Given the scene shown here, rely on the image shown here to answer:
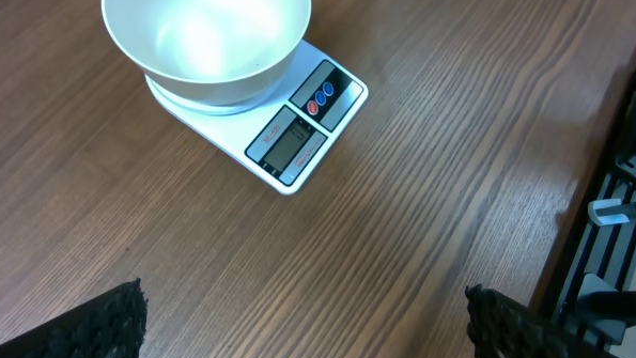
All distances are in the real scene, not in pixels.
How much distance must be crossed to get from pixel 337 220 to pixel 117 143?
0.752 ft

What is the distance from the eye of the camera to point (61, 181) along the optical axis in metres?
0.318

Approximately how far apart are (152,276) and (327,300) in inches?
6.22

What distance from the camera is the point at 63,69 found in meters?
0.354

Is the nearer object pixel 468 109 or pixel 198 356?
pixel 198 356

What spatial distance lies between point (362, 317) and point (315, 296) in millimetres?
47

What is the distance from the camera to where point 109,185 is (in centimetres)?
32.3

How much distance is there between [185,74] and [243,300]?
0.217 meters

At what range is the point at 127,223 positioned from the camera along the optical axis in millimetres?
314

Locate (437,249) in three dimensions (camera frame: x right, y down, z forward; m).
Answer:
(0.120, 0.071, 0.348)

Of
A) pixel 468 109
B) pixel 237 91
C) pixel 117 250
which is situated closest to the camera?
pixel 237 91

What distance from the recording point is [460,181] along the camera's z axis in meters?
0.375

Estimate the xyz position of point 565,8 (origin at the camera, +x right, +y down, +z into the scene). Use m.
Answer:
(0.347, -0.239, 0.485)

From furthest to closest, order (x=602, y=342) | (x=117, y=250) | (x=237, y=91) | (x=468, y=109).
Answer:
(x=468, y=109)
(x=602, y=342)
(x=117, y=250)
(x=237, y=91)

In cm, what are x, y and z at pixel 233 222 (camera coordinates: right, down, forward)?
(-8.0, 4.2, 32.7)

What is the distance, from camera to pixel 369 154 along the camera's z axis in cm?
37.0

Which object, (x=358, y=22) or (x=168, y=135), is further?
(x=358, y=22)

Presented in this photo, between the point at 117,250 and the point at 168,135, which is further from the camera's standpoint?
the point at 168,135

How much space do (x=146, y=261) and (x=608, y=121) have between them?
1.804 feet

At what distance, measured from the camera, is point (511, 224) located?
36.8 centimetres

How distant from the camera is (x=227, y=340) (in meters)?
0.295

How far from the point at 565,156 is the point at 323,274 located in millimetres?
318

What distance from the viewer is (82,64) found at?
1.176ft
